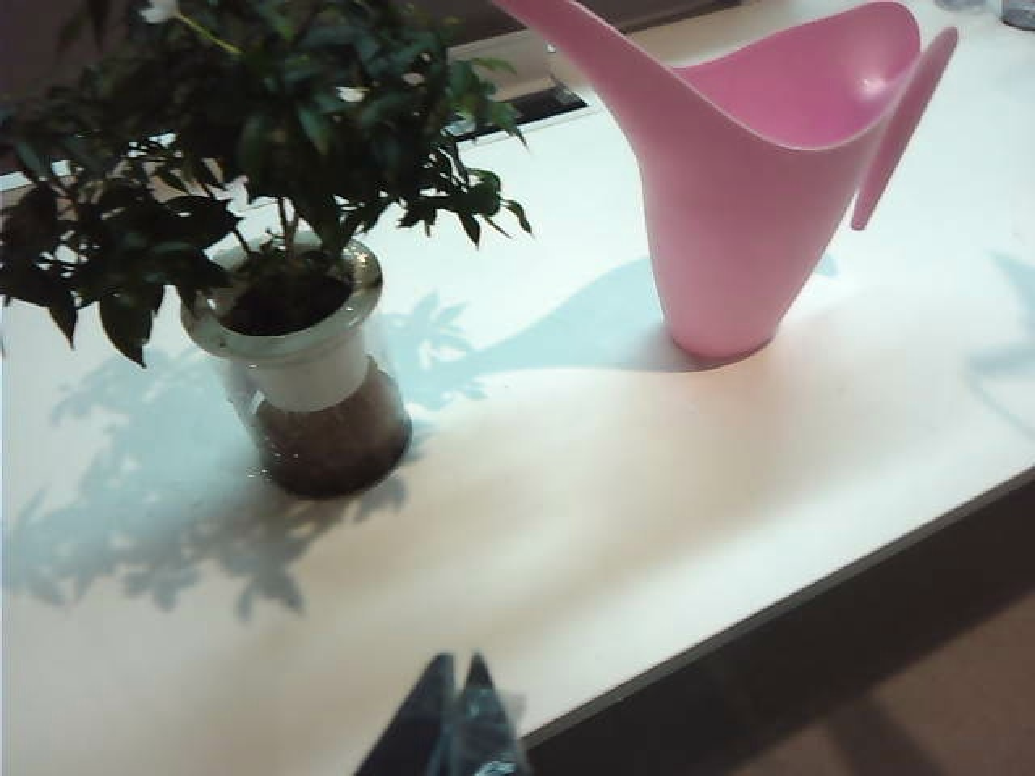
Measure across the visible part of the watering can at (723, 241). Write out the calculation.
True size ~ 20.5 cm
Edges: (723, 359), (725, 57)
Size in pixels = sqrt((725 - 723)**2 + (359 - 57)**2) = 302 px
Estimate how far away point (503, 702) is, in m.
0.392
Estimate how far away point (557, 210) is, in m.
0.690
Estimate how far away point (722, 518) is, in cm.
46.2
